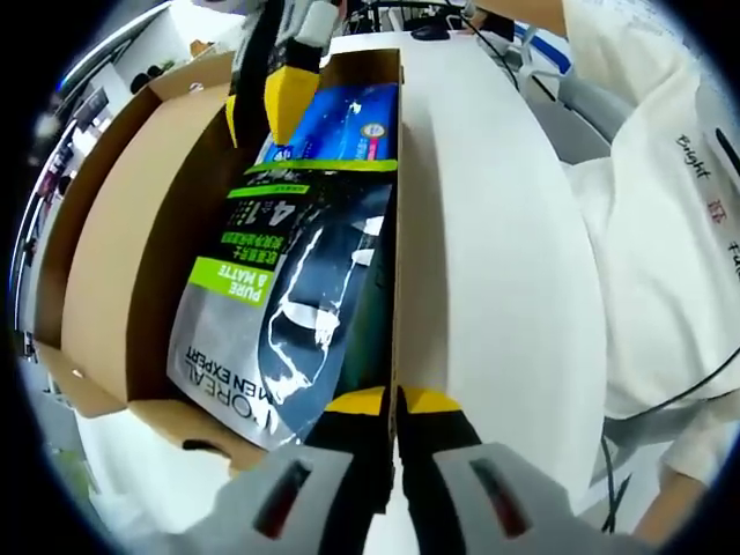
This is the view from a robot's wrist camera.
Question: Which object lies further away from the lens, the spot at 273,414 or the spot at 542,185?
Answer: The spot at 542,185, I'd say.

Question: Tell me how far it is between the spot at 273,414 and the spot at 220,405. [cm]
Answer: The distance is about 3.3 cm.

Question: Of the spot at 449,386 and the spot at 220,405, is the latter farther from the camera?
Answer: no

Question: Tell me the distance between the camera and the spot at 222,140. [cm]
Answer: It's about 14.4 cm away.

